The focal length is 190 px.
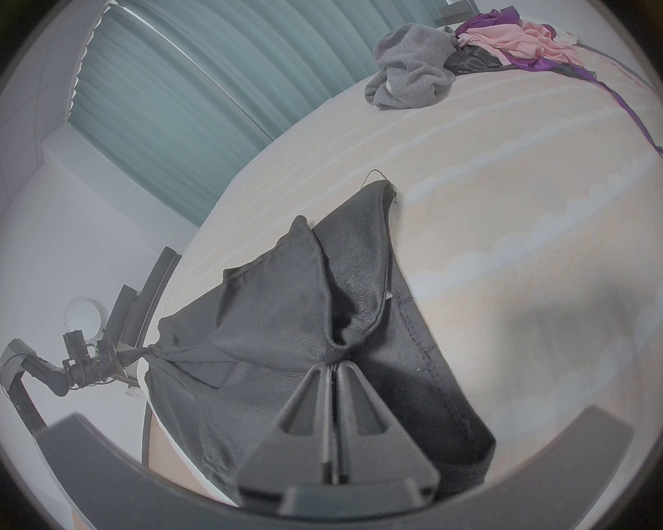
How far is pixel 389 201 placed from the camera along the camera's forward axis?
0.137m

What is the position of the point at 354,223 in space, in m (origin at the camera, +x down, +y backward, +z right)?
(-0.029, -0.130, 0.016)

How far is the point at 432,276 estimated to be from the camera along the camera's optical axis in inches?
3.75

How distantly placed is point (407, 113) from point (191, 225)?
2.755 metres

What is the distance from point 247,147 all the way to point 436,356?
1.861m

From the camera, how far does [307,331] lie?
0.103 meters

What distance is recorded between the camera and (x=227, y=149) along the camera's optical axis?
1.383 metres

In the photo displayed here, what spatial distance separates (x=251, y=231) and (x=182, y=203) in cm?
242.2

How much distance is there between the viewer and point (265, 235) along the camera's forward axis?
9.91 inches

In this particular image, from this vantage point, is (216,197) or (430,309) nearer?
(430,309)

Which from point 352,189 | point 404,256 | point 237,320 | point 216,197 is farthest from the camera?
point 216,197

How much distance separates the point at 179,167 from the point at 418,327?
7.797 feet

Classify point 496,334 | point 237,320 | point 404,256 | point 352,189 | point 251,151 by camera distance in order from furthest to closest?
point 251,151 > point 352,189 > point 237,320 > point 404,256 > point 496,334

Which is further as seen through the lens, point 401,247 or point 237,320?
point 237,320

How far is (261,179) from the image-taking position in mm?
504

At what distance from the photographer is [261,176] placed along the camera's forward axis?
52.1cm

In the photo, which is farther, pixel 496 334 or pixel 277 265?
pixel 277 265

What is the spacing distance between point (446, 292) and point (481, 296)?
1.7 centimetres

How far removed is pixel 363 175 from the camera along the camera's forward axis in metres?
0.188

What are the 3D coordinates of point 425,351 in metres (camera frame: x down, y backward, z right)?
(0.039, -0.075, 0.043)

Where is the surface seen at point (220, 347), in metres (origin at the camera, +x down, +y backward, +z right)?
(0.078, -0.151, -0.105)

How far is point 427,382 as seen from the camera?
0.221ft

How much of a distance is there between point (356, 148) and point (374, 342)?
251mm
